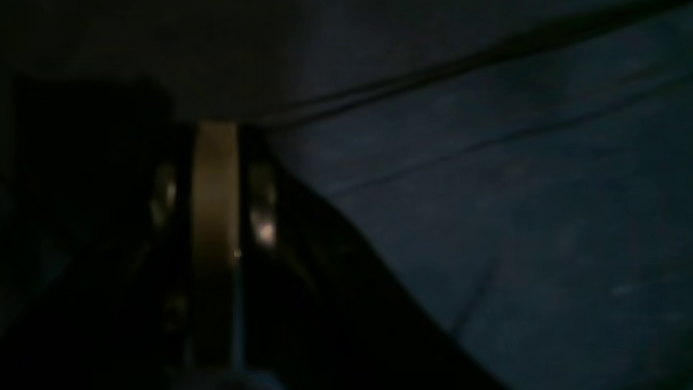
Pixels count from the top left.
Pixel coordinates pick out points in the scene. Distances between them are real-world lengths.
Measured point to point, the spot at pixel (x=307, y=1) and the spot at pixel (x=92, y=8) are 50 millimeters apart.
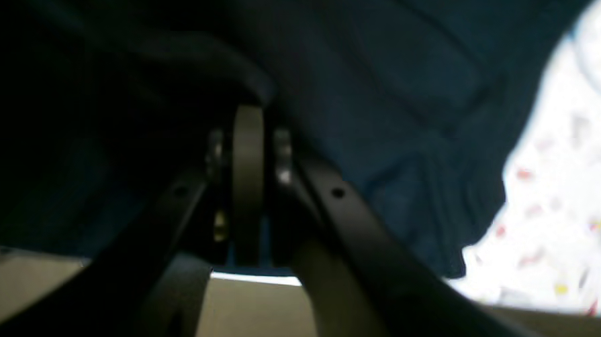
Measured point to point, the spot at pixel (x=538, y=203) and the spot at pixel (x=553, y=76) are 71 millimeters apart.
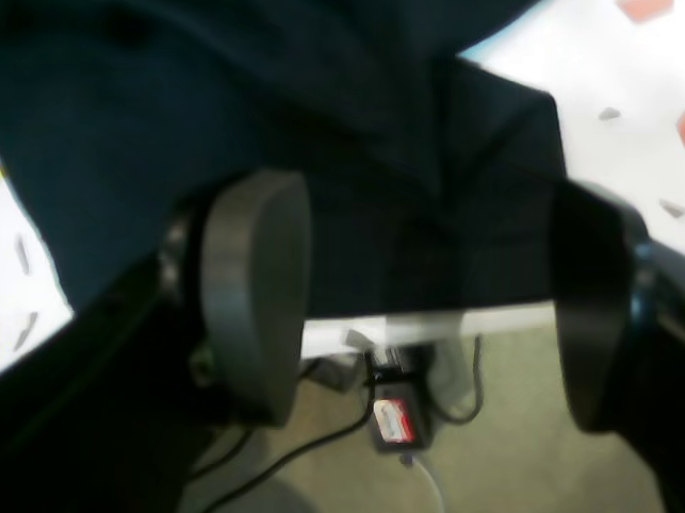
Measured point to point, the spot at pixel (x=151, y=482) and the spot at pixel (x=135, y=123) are 118 millimeters apart.
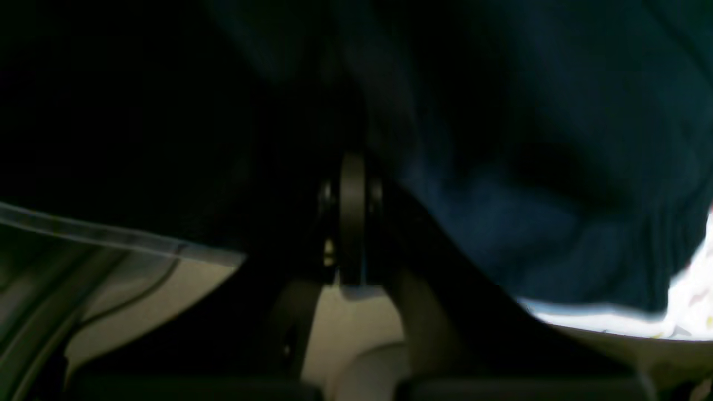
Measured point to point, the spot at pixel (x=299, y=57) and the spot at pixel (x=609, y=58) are 112 millimeters apart.
